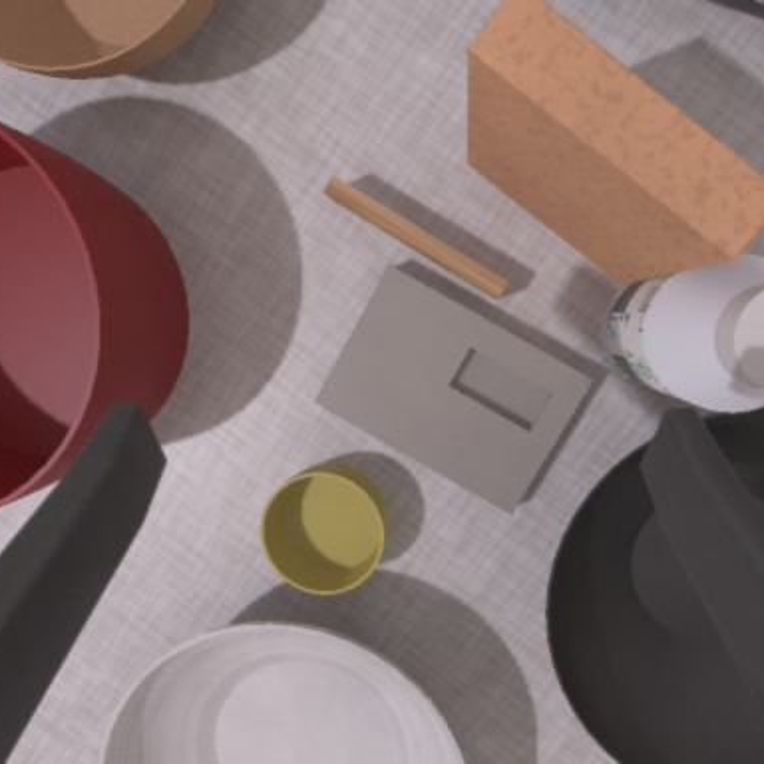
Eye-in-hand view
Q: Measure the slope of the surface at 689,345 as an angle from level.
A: 60°.
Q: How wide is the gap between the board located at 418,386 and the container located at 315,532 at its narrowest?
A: 2.1 cm.
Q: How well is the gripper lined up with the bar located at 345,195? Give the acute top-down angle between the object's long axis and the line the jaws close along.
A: 30°.
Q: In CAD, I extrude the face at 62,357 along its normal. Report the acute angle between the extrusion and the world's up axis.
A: 0°.
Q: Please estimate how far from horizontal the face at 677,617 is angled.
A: 0°.
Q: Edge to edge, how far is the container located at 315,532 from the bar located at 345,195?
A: 10.3 cm.
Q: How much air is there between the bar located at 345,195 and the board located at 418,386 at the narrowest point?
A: 1.0 cm.
